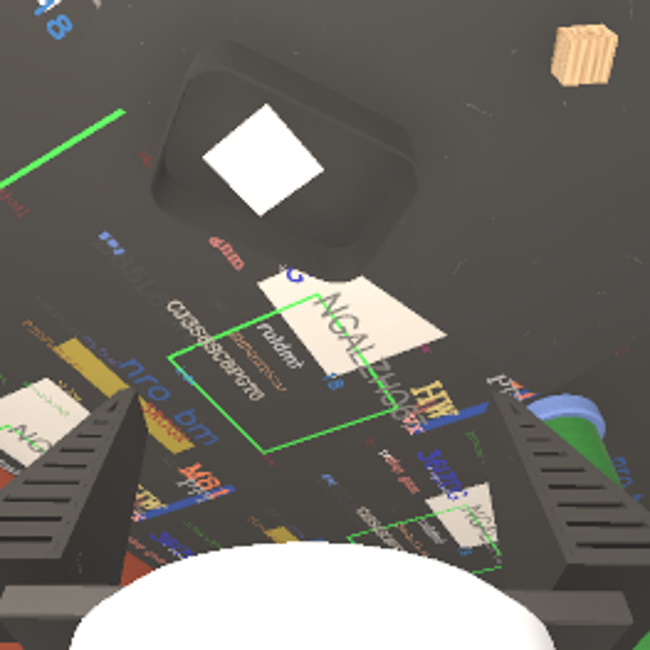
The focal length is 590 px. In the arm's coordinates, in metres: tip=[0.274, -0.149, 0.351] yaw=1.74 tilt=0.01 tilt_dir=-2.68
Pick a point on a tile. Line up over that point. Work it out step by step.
Tile: at (263, 161)
Going straight down, the gripper lands at: (316, 42)
Error right in the image ≈ -0.038 m
Error up in the image ≈ -0.083 m
Image right, in the arm's axes = (cos(yaw), sin(yaw)) = (cos(1.74), sin(1.74)) = (-0.168, 0.986)
Image up, in the arm's axes = (-sin(yaw), cos(yaw)) = (-0.986, -0.168)
Move = error right * image right + error up * image up = -0.038 * (-0.168, 0.986) + (-0.083) * (-0.986, -0.168) = (0.088, -0.024) m
New position = tip + move = (0.274, -0.149) + (0.088, -0.024) = (0.362, -0.173) m
Distance to move = sqrt(0.088^2 + (-0.024)^2) = 0.091 m
Lined up already (within 0.02 m)? 0.091 >= 0.02, so no
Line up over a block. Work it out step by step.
Block: at (584, 55)
Going straight down, the gripper lands at: (316, 42)
Error right in the image ≈ 0.165 m
Error up in the image ≈ 0.000 m
Image right, in the arm's axes = (cos(yaw), sin(yaw)) = (cos(1.74), sin(1.74)) = (-0.168, 0.986)
Image up, in the arm's axes = (-sin(yaw), cos(yaw)) = (-0.986, -0.168)
Move = error right * image right + error up * image up = 0.165 * (-0.168, 0.986) + 0.000 * (-0.986, -0.168) = (-0.028, 0.163) m
New position = tip + move = (0.274, -0.149) + (-0.028, 0.163) = (0.246, 0.014) m
Distance to move = sqrt((-0.028)^2 + 0.163^2) = 0.165 m
Lined up already (within 0.02 m)? 0.165 >= 0.02, so no
